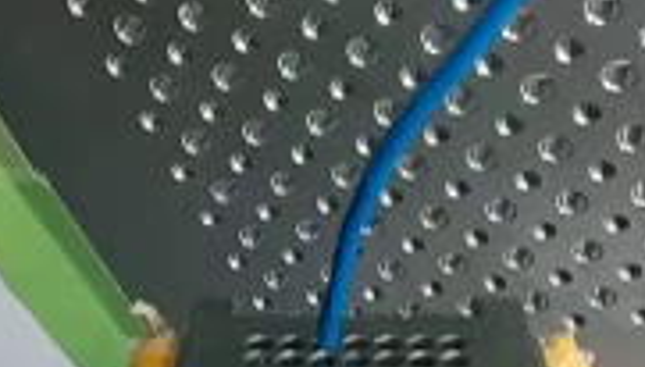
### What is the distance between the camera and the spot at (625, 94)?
Estimated at 0.267 metres.

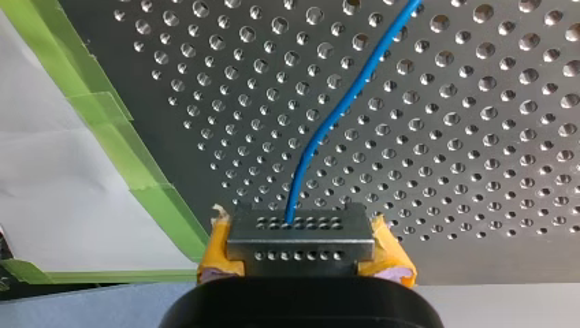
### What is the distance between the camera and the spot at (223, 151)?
Estimated at 0.303 metres.

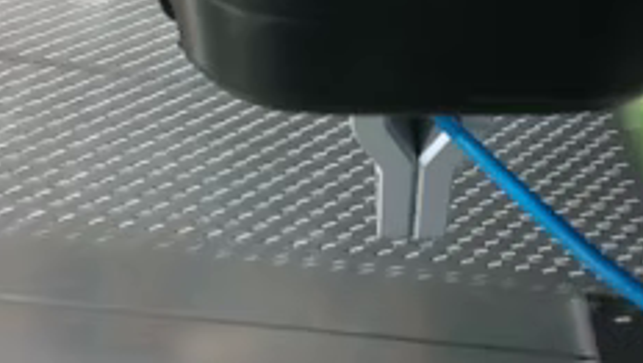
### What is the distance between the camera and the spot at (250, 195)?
Estimated at 0.615 metres.

